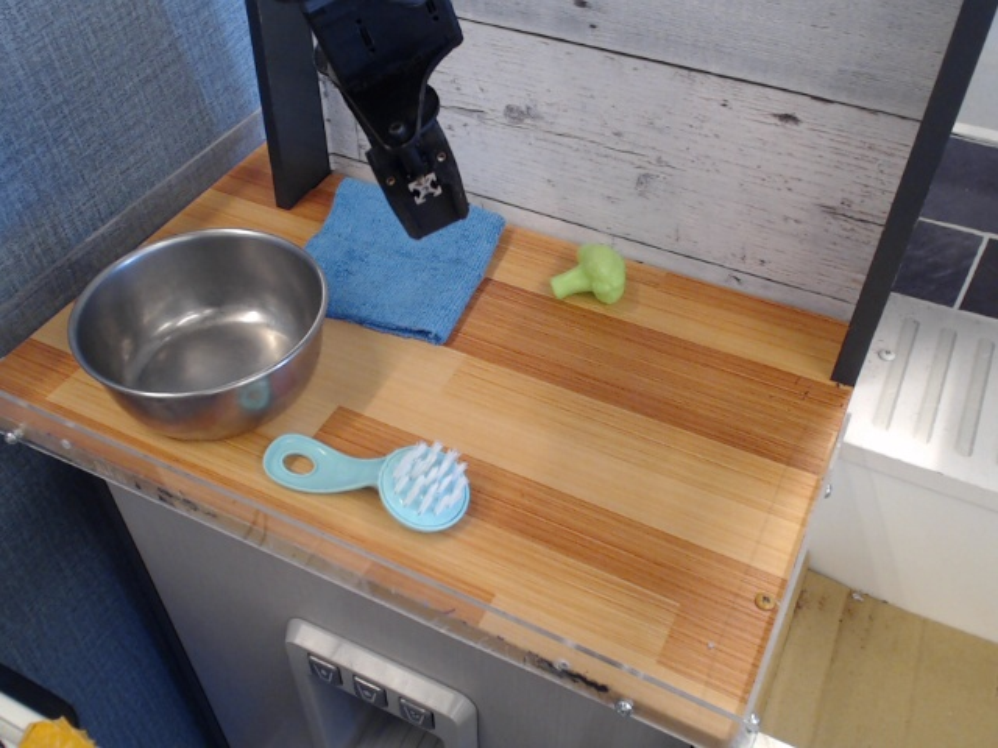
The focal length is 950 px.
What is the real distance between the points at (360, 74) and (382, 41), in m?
0.014
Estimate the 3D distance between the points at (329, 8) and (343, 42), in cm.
1.3
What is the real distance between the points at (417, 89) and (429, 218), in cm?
5.8
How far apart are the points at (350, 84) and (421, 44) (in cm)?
2.9
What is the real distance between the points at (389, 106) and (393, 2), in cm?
3.4
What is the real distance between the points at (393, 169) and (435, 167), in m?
0.016
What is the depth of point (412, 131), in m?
0.315
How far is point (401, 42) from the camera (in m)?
0.329
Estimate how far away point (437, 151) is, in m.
0.335
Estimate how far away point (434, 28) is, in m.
0.330
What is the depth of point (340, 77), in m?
0.332
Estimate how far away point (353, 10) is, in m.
0.314
